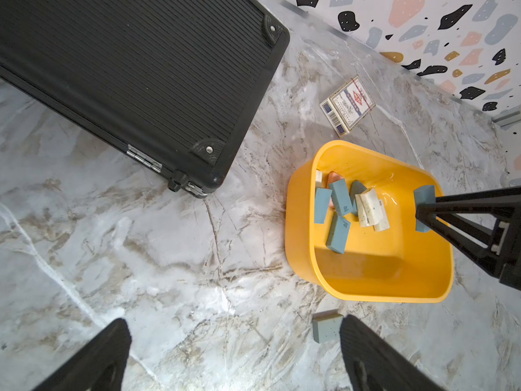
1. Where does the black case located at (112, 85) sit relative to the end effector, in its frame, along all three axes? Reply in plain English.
3.8 inches left, 3.4 inches up and 5.2 inches forward, gripper frame.
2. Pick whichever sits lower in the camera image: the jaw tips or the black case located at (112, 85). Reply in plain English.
In the camera image, the jaw tips appear lower than the black case located at (112, 85).
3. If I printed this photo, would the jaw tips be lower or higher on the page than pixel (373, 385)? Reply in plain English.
In the photo, the jaw tips appear higher than pixel (373, 385).
